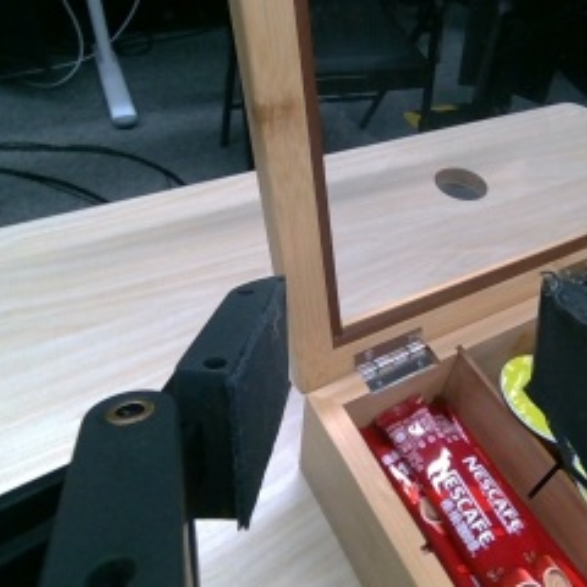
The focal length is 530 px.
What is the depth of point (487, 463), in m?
0.257
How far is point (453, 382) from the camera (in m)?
0.270
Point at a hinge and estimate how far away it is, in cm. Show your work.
Location: (397, 358)
Endpoints: (386, 343), (403, 378)
Size in the image = √((403 - 386)² + (378 - 343)²) = 39 px
True size ≈ 1.8 cm
Distance = focal length × true size / size in the image = 530 × 1.8 / 39 = 24.5 cm
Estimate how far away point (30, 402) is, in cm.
29.2
